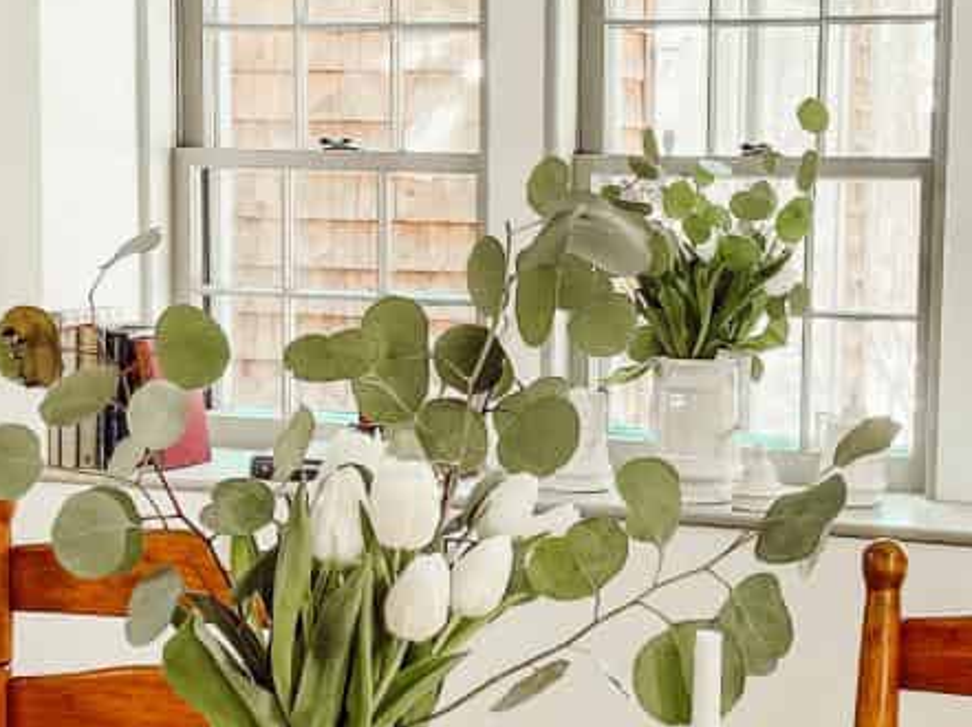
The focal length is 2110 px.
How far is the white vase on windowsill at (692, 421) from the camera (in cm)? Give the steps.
Endpoints: (697, 360), (701, 502)
True size ≈ 21.6 cm
Size in the image = √((701 - 697)² + (502 - 360)²) = 142 px
Depth = focal length · true size / size in the image = 2110 · 21.6 / 142 = 321.0 cm
